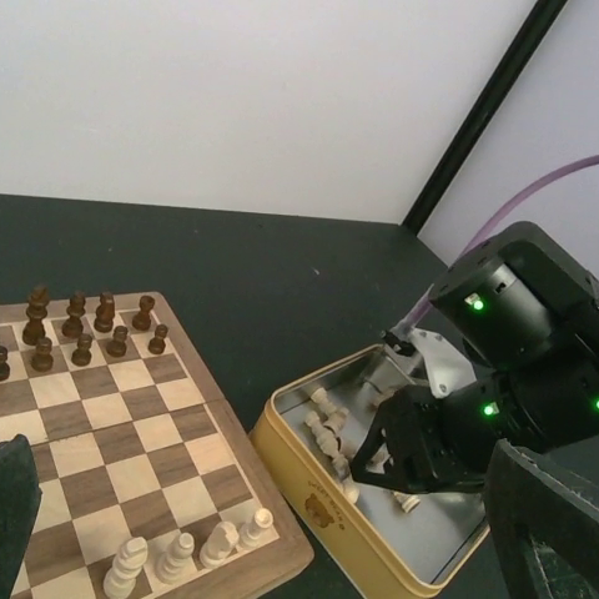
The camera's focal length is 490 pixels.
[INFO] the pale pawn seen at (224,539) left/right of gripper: Left
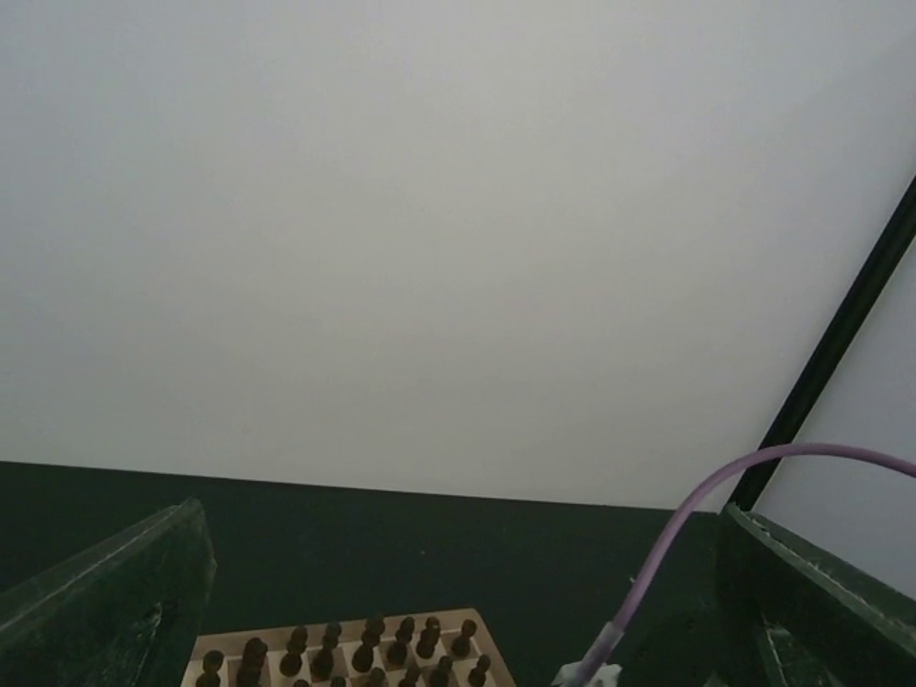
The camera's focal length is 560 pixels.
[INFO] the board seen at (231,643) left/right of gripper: Left
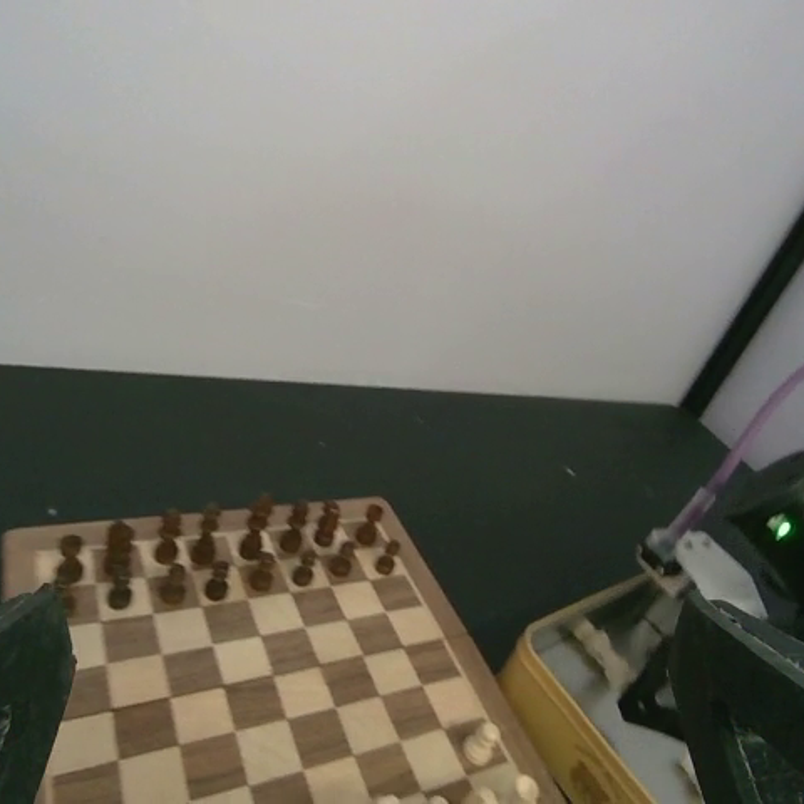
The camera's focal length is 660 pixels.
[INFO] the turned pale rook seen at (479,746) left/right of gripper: Right
